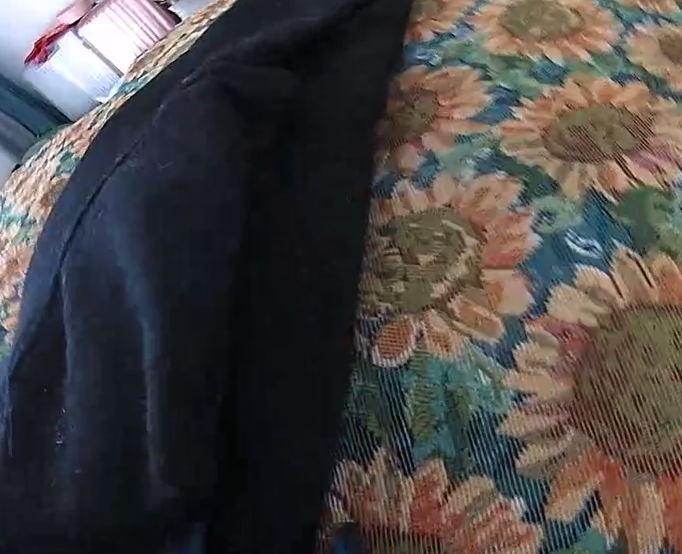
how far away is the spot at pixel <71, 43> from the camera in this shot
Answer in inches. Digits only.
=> 83.8
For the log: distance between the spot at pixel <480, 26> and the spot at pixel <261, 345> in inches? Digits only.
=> 7.8
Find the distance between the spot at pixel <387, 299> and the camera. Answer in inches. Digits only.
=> 5.9
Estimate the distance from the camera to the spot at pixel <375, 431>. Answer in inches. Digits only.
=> 5.0
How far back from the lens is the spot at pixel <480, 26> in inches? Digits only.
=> 8.8
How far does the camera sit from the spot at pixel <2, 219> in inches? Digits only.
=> 18.7
